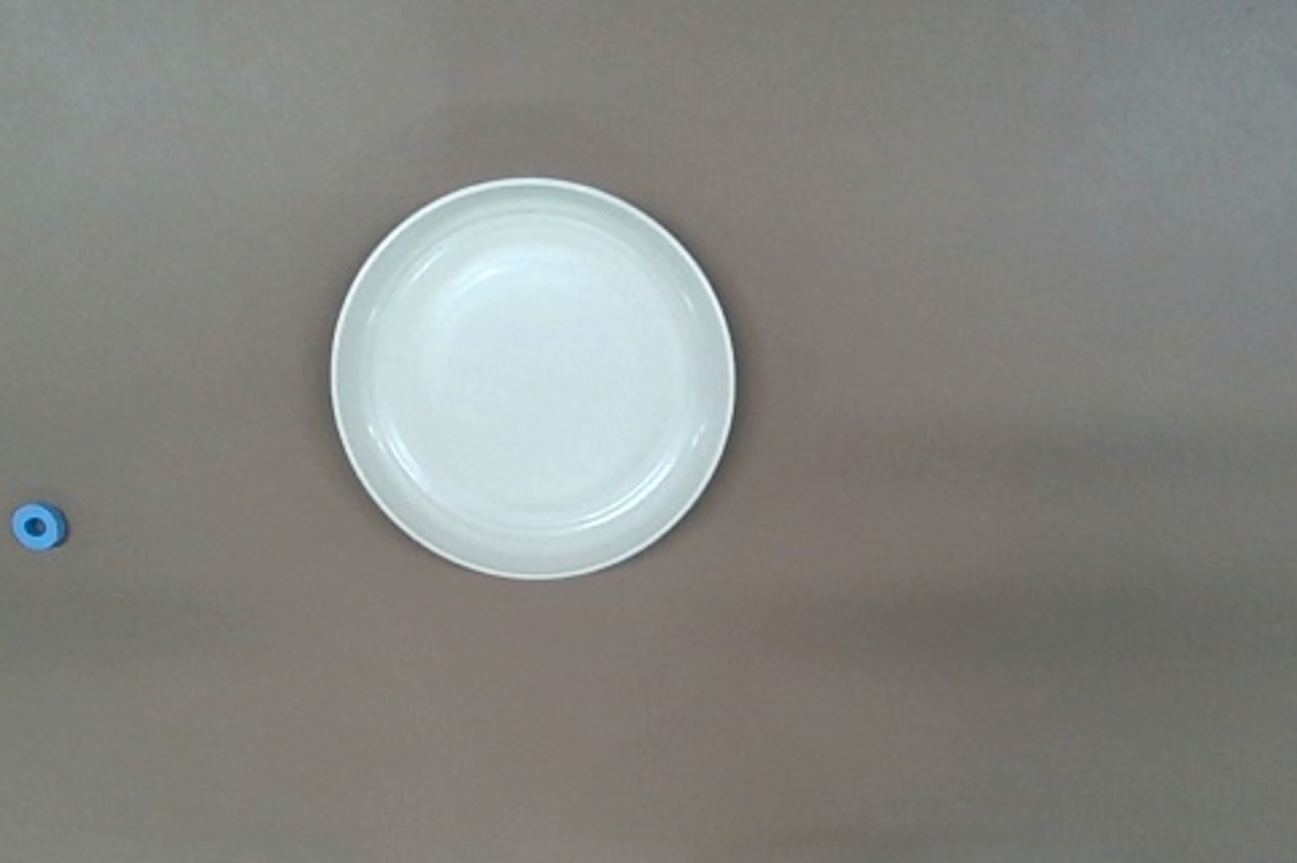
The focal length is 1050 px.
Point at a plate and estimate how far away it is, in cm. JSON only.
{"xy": [535, 365], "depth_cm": 53.3}
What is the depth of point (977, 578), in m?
0.56
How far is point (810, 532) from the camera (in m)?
0.56
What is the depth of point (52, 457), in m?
0.55
